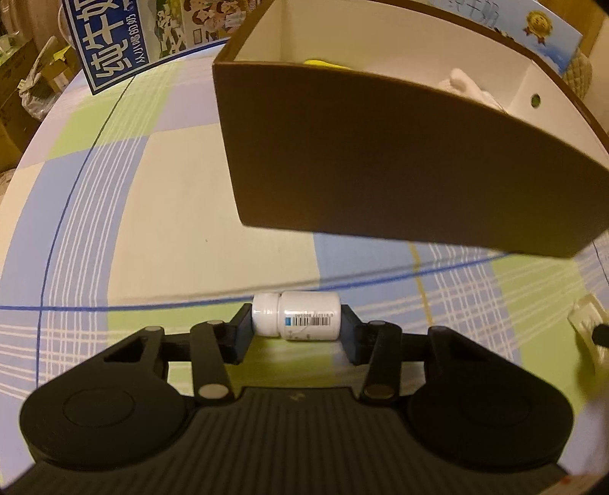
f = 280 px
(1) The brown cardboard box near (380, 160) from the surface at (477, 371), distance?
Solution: around 10.3 cm
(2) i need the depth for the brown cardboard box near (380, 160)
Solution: around 12.9 cm
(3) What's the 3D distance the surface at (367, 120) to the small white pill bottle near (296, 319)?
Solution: around 9.8 cm
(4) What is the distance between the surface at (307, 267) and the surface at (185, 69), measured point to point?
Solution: around 31.7 cm
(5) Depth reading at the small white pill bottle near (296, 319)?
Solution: around 13.6 cm
